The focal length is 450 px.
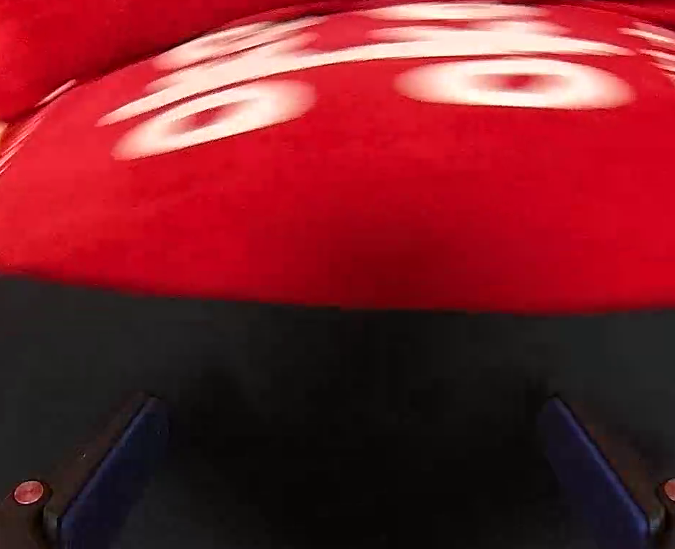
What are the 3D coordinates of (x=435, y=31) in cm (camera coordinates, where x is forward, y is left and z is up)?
(28.7, -7.0, 17.7)

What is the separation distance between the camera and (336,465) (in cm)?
11.4

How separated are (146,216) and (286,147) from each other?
8.1 cm

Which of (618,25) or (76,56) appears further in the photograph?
(76,56)

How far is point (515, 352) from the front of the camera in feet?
0.41

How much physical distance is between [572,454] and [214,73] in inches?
12.91

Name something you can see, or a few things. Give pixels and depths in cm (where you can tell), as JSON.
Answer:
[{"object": "red cover", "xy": [508, 182], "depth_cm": 18.0}, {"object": "black pants", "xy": [364, 428]}]

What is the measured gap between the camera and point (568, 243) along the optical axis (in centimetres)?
15.6

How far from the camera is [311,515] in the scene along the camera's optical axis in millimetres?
106

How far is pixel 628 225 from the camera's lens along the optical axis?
0.510 ft

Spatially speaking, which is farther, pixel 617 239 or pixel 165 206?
pixel 165 206

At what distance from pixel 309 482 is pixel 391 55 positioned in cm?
26.0

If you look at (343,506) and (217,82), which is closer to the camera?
(343,506)

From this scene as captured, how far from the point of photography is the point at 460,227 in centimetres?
17.0

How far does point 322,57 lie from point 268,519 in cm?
27.9

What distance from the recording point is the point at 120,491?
8.1 cm

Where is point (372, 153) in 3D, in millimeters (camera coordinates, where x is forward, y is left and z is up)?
(208, -17, 57)

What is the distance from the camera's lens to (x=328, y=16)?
1.093 feet
